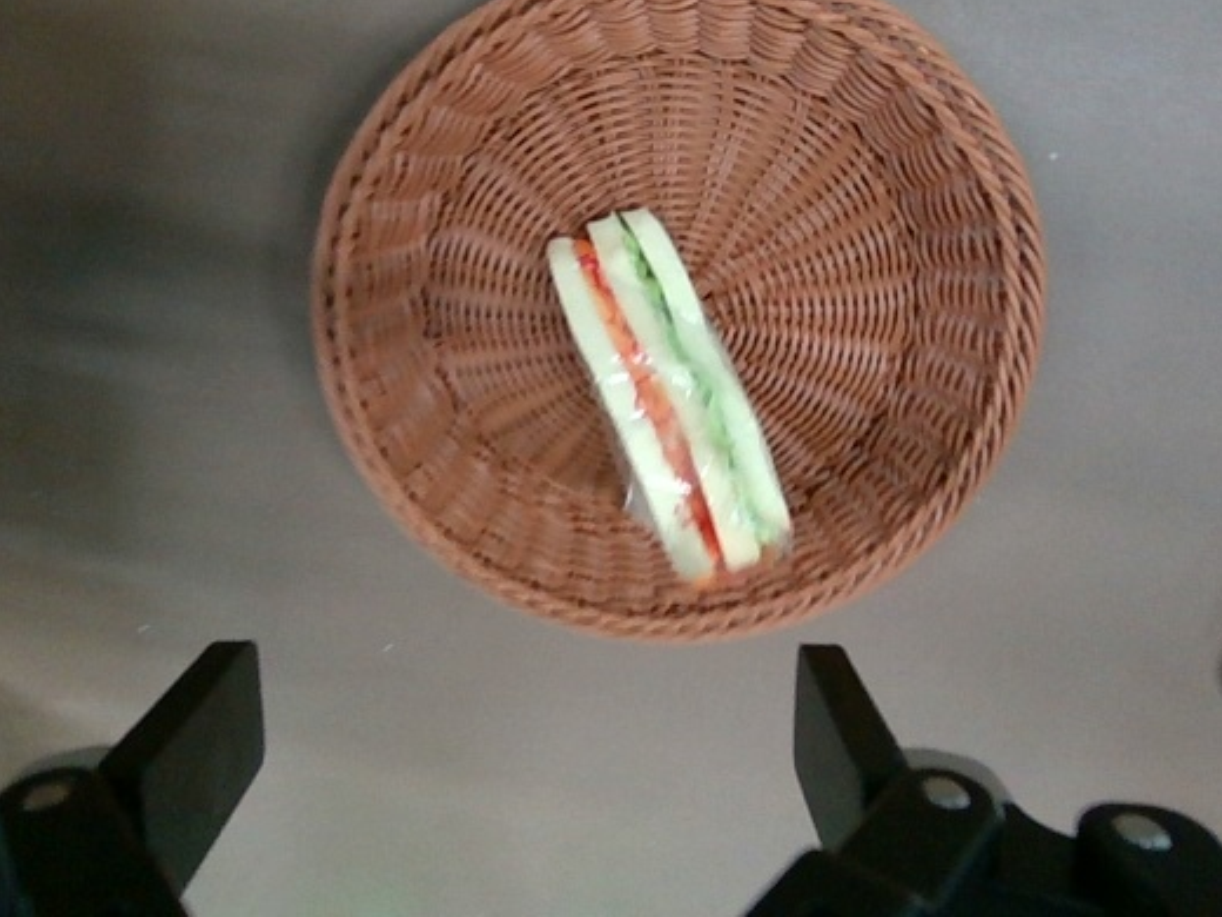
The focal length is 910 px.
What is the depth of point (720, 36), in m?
0.36
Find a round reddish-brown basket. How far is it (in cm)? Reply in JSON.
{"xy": [835, 182], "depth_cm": 38.7}
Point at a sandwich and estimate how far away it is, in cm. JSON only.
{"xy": [687, 429], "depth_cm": 34.0}
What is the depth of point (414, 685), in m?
0.51
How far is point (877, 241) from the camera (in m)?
0.39
